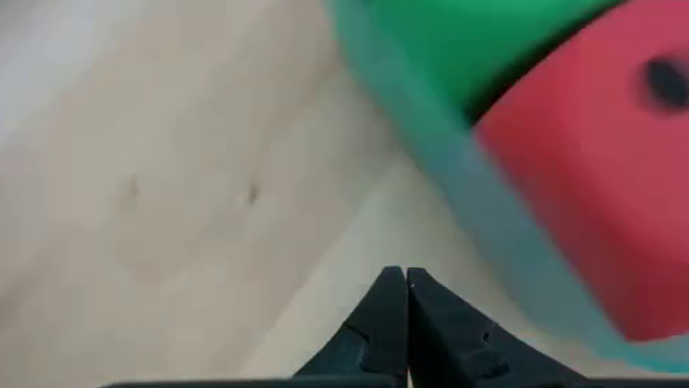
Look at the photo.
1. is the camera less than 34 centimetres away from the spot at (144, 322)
Yep.
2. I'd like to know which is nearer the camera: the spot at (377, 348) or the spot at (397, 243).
The spot at (377, 348).
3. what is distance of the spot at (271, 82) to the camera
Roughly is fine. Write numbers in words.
Twenty-one centimetres.
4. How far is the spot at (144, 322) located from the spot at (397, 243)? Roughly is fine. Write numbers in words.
Ten centimetres.
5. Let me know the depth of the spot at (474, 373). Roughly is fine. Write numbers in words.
Six centimetres.
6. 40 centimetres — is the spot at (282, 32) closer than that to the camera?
Yep.
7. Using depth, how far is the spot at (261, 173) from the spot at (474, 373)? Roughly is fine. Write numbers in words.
Fifteen centimetres.
